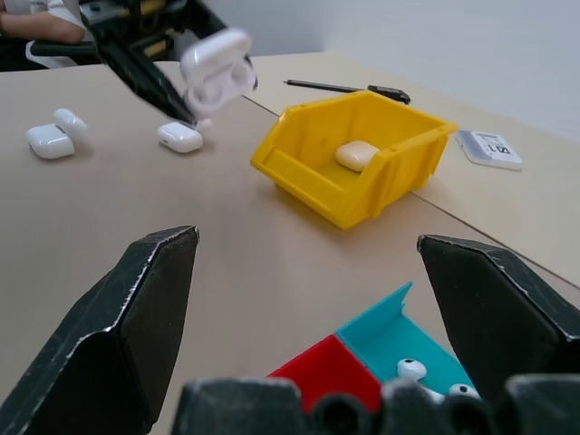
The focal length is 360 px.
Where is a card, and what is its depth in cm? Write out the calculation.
Location: (489, 148)
Endpoints: (460, 144), (518, 155)
Size in the image = sqrt((518 - 460)^2 + (155 - 144)^2) = 59 px
True size ≈ 8.0 cm
Distance from the camera = focal length * true size / size in the image = 360 * 8.0 / 59 = 48.8 cm
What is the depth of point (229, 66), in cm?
21.7
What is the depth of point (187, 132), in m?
0.39
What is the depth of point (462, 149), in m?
0.51
